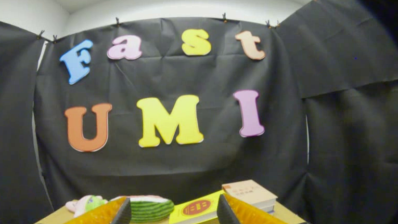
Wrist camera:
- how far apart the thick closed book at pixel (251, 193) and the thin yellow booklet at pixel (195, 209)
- 24.5 cm
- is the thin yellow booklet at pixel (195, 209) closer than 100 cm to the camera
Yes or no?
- Yes
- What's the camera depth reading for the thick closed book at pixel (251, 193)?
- 60.7 cm
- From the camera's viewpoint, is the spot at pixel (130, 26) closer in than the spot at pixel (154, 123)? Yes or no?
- No
